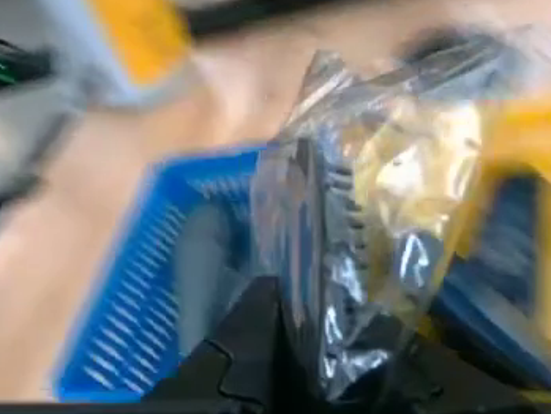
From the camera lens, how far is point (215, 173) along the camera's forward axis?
11.73 inches

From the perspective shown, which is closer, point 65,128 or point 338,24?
point 338,24

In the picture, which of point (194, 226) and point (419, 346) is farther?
point (194, 226)

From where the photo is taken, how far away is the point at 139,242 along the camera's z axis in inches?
10.73

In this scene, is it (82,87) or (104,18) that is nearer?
(104,18)

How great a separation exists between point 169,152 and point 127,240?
17.9cm

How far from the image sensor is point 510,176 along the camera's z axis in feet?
0.823

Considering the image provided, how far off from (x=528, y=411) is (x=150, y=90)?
49.4 centimetres

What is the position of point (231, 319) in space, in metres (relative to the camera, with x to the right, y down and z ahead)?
(-0.007, 0.018, 0.083)

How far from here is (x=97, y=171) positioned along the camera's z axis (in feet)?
1.482

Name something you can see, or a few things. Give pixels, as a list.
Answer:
- clear wrapper [376,215]

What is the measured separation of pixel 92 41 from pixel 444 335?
0.398m

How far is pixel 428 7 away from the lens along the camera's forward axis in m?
0.468

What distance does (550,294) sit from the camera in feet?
0.761

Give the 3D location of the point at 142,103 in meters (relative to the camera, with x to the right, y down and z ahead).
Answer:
(-0.132, -0.102, 0.498)

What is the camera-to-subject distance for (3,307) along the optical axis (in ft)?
1.159

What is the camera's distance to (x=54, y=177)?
18.56 inches
